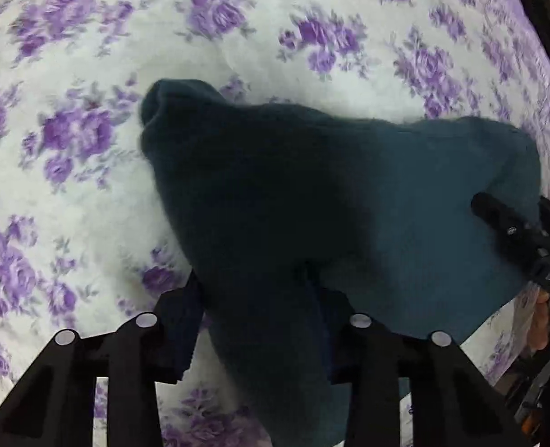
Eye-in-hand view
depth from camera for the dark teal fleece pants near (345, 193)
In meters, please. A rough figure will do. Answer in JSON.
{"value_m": 0.13}
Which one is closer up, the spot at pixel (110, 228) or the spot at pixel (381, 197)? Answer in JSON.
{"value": "spot at pixel (110, 228)"}
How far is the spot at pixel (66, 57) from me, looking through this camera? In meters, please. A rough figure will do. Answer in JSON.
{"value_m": 0.09}
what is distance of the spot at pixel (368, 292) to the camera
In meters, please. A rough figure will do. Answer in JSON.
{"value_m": 0.14}
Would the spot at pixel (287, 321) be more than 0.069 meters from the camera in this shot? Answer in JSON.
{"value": true}
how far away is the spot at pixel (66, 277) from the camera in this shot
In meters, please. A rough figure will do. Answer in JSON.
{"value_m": 0.10}
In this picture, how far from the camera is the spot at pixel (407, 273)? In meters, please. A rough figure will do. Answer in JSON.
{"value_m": 0.14}
